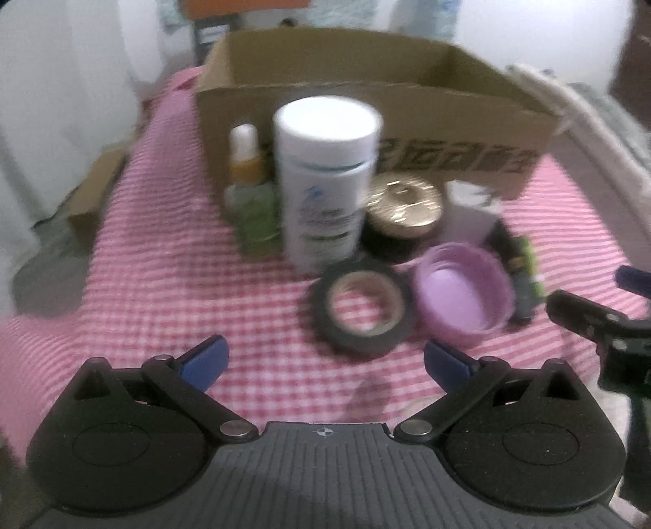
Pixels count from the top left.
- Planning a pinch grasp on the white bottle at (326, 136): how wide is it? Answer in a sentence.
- The true width of the white bottle at (326, 136) is 5 centimeters.
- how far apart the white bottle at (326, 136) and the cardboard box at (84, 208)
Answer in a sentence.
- A string stretched from the white bottle at (326, 136) to the cardboard box at (84, 208) would measure 79 centimeters.
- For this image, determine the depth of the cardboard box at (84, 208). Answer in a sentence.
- The cardboard box at (84, 208) appears at a camera distance of 60 centimeters.
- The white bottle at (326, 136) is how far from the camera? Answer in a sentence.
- Looking through the camera, the white bottle at (326, 136) is about 13 centimeters away.
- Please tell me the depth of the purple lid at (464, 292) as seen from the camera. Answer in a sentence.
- The z-distance from the camera to the purple lid at (464, 292) is 20 centimeters.
